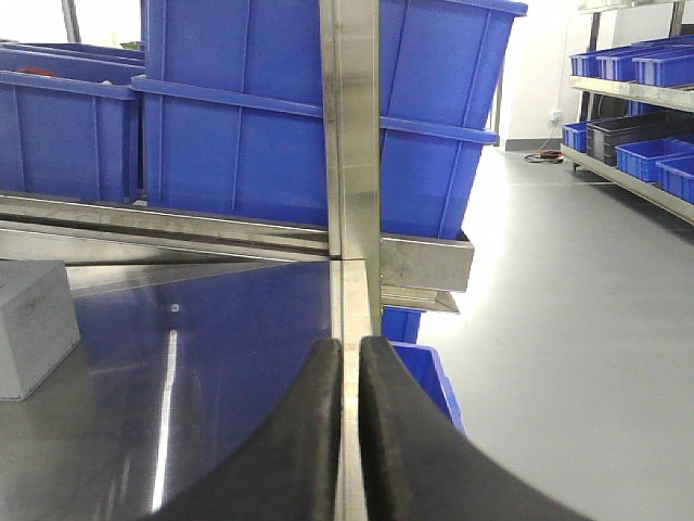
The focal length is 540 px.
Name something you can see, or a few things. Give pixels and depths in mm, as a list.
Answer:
- table (260, 337): 495 mm

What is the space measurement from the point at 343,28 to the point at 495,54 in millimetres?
217

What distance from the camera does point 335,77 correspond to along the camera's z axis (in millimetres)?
594

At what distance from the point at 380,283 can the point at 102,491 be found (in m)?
0.407

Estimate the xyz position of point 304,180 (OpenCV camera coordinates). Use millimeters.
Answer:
(-58, -84, 733)

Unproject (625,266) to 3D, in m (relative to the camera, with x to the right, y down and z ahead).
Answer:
(1.315, 0.115, 2.567)

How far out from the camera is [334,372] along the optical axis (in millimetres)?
99

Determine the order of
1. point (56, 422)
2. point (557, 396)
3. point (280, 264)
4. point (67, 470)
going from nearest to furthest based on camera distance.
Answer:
point (67, 470)
point (56, 422)
point (280, 264)
point (557, 396)

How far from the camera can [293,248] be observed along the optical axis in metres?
0.707

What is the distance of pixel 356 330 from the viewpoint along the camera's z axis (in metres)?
0.501

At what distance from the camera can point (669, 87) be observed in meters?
2.995

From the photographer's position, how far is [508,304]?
2.230 meters

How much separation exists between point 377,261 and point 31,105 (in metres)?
0.488

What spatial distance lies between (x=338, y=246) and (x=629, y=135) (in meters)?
3.535

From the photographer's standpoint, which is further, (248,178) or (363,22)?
(248,178)

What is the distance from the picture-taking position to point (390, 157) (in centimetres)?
72.1

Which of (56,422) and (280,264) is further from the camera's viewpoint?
(280,264)

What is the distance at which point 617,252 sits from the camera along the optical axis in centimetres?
273.1
